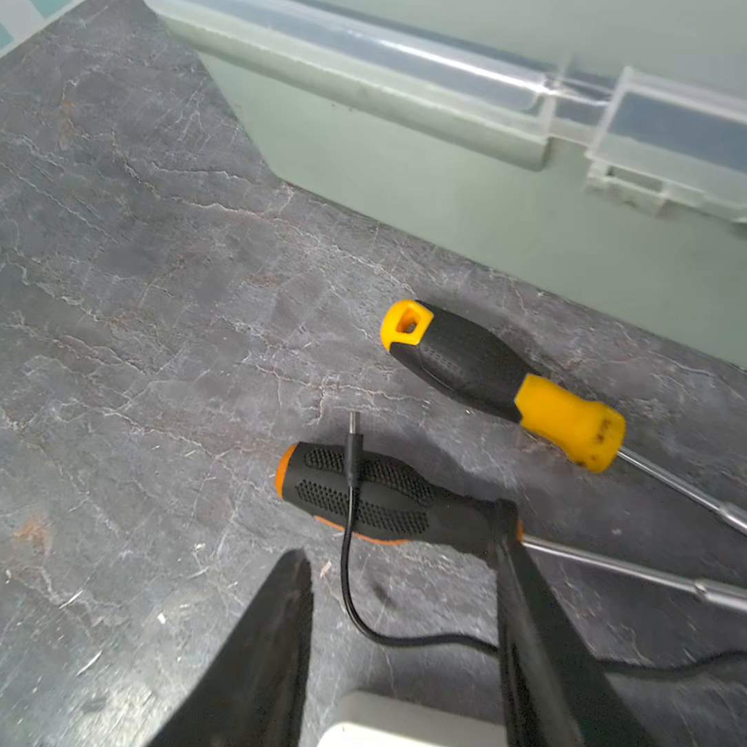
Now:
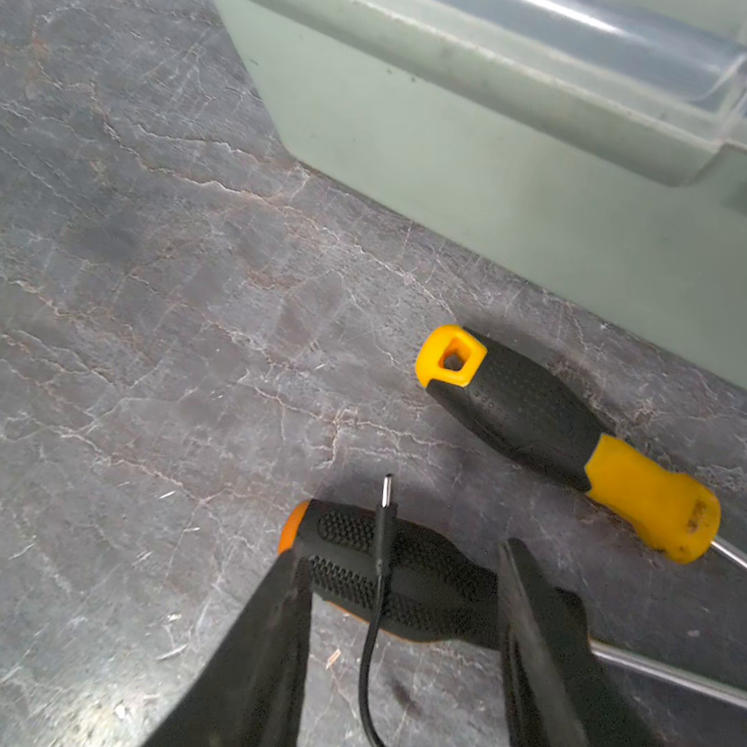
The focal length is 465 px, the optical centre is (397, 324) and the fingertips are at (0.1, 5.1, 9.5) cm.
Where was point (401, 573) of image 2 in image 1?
[369, 486]
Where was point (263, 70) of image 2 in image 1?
[246, 112]
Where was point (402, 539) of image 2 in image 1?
[368, 459]
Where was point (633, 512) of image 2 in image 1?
[556, 434]
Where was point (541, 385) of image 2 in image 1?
[476, 338]
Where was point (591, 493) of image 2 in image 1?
[523, 422]
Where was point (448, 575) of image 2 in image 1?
[409, 489]
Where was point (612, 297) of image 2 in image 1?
[531, 265]
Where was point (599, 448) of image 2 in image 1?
[525, 385]
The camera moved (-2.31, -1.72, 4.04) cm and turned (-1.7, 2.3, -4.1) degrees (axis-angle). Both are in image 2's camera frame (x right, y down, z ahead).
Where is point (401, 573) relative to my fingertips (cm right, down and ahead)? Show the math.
Match in image 1: (369, 486)
Lens distortion: small
Without the rotation = (369, 486) rotated by (1.7, -2.3, 4.1) degrees = (340, 468)
Shift in y = 468 - 573 = -105 px
Pixels from centre = 468 - 324 = 144 px
Depth = (focal length × move down - pixels from centre × move ahead) / shift = (465 × (-1.72) - 144 × 4.04) / (-105) = (-799.8 - 581.76) / (-105) = -1381.56 / (-105) = 13.2 cm
Right of the camera ≈ 0.1 cm
Down from the camera ≈ 6.7 cm
From the fingertips = (right, down, depth) - fingertips = (0.1, 6.7, 13.2) - (0.1, 5.1, 9.5) = (0.0, 1.6, 3.7) cm
Between the fingers? no
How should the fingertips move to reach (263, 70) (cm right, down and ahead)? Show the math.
Match in image 1: (246, 112)
Lens distortion: small
Without the rotation = (246, 112) rotated by (1.7, -2.3, 4.1) degrees = (239, 81)
Shift in x = 239 - 263 = -24 px
Pixels from centre = 239 - 397 = -158 px
Depth = (focal length × move right - pixels from centre × move ahead) / shift = (465 × (-2.31) - (-158) × 4.04) / (-24) = (-1074.15 - (-638.32)) / (-24) = -435.83 / (-24) = 18.2 cm
Right of the camera ≈ -5.3 cm
Down from the camera ≈ -9.3 cm
From the fingertips = (right, down, depth) - fingertips = (-5.3, -9.3, 18.2) - (0.1, 5.1, 9.5) = (-5.4, -14.4, 8.7) cm
Between the fingers? no
